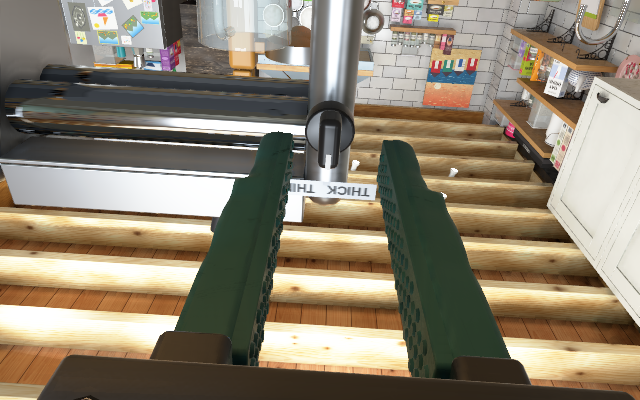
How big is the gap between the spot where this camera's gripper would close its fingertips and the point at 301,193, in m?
0.058

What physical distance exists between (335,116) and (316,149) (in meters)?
0.022

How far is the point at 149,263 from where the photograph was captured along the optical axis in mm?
2068

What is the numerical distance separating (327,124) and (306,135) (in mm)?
21

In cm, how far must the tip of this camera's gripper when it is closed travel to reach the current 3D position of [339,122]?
1.7

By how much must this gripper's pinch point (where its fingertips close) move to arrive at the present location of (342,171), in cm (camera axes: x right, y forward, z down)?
(0.5, 5.2, 0.2)

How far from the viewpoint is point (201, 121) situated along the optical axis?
0.226 metres

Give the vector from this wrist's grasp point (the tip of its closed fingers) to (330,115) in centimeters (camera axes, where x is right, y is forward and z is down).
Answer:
(-0.2, 1.2, -1.8)

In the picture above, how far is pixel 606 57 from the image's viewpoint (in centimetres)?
272.9

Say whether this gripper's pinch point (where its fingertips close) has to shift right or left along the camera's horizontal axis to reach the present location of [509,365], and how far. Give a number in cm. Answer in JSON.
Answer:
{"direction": "right", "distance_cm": 2.6}

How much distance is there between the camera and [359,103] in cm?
421.4

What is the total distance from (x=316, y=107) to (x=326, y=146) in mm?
24

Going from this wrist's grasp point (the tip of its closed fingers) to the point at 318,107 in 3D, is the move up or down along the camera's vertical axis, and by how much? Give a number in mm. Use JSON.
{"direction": "up", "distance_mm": 23}

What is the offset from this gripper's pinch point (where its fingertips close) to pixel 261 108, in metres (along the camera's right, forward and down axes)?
(-0.036, 0.059, -0.030)

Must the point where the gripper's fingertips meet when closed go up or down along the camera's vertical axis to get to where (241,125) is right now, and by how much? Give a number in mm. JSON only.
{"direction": "up", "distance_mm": 22}

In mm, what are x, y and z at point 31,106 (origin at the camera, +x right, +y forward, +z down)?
(-147, 226, -48)

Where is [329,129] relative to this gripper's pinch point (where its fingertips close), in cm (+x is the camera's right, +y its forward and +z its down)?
(-0.2, 0.8, -1.1)

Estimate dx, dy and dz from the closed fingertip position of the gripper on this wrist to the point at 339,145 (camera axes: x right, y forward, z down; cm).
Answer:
(0.2, 1.4, -0.6)

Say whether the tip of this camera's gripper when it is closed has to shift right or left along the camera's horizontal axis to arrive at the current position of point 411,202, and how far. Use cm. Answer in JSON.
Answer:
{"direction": "right", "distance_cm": 1.9}

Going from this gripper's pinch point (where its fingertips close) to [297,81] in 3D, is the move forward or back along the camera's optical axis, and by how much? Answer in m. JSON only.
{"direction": "forward", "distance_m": 0.091}
